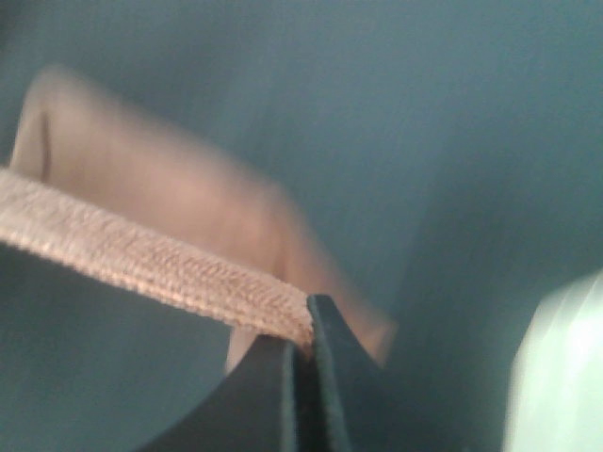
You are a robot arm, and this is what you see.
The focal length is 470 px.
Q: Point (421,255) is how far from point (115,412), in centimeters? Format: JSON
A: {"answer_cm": 20.9}
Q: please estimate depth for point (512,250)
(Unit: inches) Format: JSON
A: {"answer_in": 12.4}
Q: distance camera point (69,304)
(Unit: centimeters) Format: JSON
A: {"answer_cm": 28.9}
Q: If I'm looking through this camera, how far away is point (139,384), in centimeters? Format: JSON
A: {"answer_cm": 27.9}
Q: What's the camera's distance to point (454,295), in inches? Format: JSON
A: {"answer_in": 12.1}
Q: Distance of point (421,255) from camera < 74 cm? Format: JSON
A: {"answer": true}
